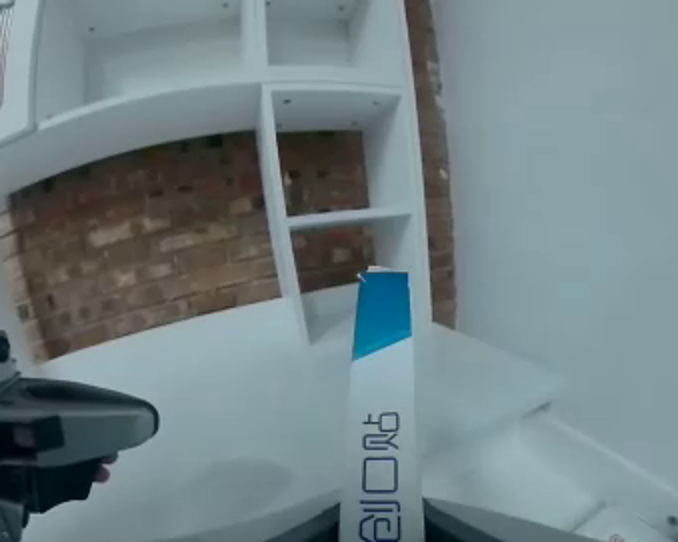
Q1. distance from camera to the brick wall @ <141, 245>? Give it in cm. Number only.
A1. 74.9

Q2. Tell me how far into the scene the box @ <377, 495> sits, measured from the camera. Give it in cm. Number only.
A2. 7.4

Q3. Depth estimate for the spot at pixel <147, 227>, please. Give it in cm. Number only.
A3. 75.1

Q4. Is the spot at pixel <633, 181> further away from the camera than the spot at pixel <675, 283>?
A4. yes

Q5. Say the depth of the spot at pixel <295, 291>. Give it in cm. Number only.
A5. 57.7

